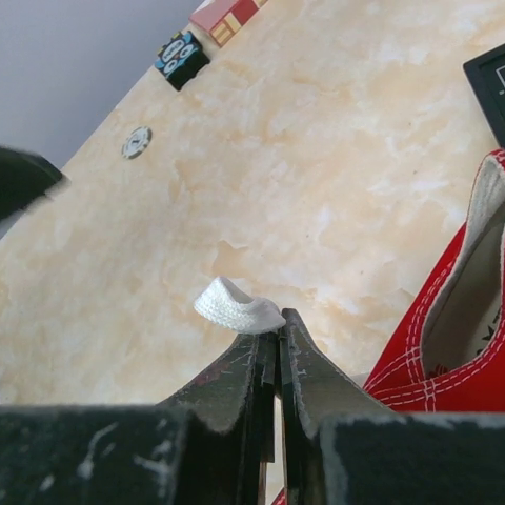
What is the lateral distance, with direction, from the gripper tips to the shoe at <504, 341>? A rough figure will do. 76 millimeters right.
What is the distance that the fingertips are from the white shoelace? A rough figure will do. 39 millimeters.
